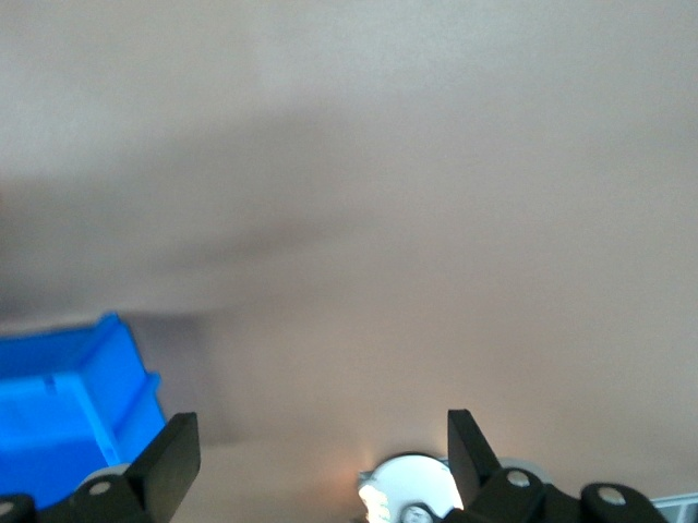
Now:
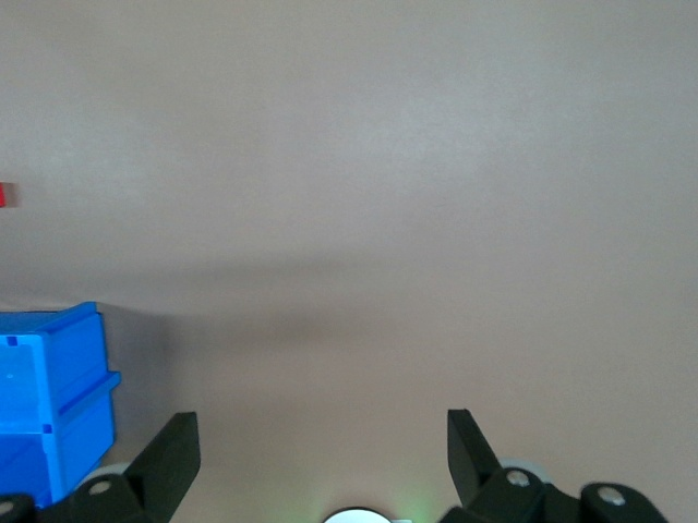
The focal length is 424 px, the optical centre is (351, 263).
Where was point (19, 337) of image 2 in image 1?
[56, 378]
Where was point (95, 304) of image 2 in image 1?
[116, 314]
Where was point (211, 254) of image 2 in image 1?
[226, 247]
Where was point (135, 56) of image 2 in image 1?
[87, 29]
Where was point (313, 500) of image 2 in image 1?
[364, 452]
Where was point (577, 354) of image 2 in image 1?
[616, 297]
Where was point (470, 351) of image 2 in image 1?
[507, 307]
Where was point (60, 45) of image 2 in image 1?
out of view
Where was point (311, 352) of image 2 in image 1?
[346, 328]
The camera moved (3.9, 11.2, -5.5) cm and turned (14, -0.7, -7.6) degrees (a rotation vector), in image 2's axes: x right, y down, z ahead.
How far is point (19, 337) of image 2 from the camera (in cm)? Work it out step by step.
In image 1: (56, 378)
Lens distortion: small
Corrected for the turn = (56, 378) rotated by (-14, 0.7, 7.6) degrees = (16, 452)
Parallax in y = 452 - 337 = 115 px
Pixels from centre = 452 - 263 = 189 px
Depth = (focal length * move down - pixels from centre * move ahead) / parallax = (424 * 11.2 - 189 * (-5.5)) / 115 = (4748.8 - (-1039.5)) / 115 = 5788.3 / 115 = 50.3 cm
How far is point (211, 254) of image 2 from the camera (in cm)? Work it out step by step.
In image 1: (226, 247)
Lens distortion: small
Corrected for the turn = (226, 247) rotated by (-14, 0.7, 7.6) degrees = (226, 335)
Parallax in y = 335 - 254 = 81 px
Pixels from centre = 335 - 263 = 72 px
Depth = (focal length * move down - pixels from centre * move ahead) / parallax = (424 * 11.2 - 72 * (-5.5)) / 81 = (4748.8 - (-396)) / 81 = 5144.8 / 81 = 63.5 cm
